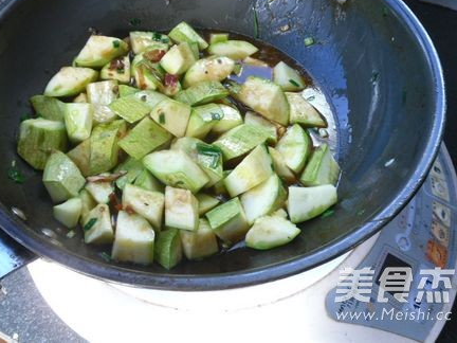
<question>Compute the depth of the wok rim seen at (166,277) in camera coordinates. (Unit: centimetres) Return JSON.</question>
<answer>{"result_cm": 44.0}</answer>
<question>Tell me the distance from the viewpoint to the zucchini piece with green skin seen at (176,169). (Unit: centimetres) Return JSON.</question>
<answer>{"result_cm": 54.4}</answer>
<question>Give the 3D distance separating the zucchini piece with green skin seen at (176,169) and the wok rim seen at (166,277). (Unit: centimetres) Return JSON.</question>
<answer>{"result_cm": 11.7}</answer>
